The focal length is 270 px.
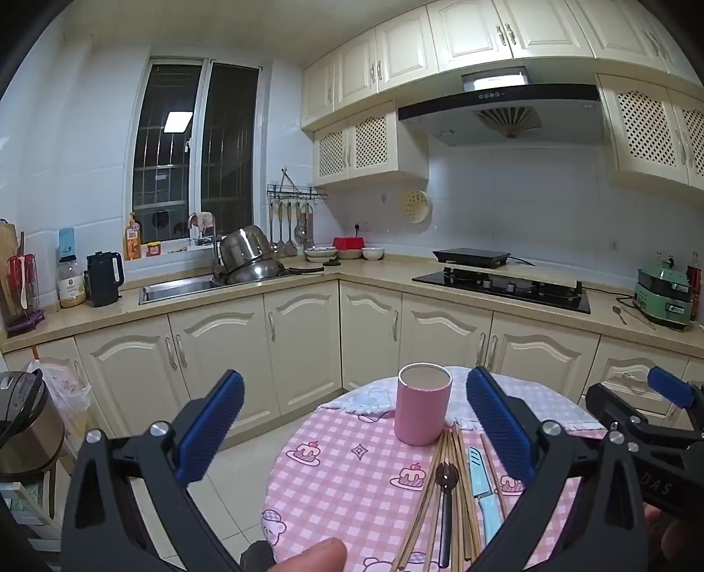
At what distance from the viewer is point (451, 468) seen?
305 millimetres

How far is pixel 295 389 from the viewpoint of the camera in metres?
1.343

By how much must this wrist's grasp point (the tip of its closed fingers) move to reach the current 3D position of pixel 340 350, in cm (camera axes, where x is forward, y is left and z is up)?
(139.9, 8.2, -28.6)

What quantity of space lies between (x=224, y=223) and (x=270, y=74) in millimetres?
1152

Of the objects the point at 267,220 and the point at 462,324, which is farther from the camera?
the point at 267,220

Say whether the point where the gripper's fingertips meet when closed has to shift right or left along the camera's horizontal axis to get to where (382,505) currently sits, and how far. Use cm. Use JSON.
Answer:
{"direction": "right", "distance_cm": 3.4}

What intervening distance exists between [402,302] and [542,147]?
110.4cm

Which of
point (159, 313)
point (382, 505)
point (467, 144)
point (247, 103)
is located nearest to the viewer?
point (382, 505)

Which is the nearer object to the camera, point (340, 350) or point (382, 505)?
point (382, 505)

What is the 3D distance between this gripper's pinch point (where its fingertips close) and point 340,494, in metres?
0.269

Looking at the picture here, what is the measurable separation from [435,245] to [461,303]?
753 millimetres

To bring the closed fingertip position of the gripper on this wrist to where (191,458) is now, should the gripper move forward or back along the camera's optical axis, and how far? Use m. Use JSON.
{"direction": "back", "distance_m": 0.068}

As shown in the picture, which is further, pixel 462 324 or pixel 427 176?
pixel 427 176

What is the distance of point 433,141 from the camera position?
1.437 meters

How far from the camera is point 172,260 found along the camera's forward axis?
1.296 meters

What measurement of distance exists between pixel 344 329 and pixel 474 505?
49.05 inches

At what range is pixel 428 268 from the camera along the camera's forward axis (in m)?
1.477

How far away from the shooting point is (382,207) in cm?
183.6

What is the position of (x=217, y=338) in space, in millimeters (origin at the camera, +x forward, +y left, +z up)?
(1009, 566, -179)

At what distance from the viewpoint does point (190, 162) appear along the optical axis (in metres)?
1.288

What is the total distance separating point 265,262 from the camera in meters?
1.310

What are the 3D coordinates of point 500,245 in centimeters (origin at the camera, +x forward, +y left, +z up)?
(130.2, -79.0, 26.8)

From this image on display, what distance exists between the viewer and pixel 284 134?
1.603 metres

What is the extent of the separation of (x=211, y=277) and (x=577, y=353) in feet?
5.632

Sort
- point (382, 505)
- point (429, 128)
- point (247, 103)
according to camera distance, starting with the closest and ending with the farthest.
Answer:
1. point (382, 505)
2. point (429, 128)
3. point (247, 103)

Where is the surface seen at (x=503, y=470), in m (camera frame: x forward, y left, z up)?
(0.286, -0.214, -0.254)

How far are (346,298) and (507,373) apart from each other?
86.8 centimetres
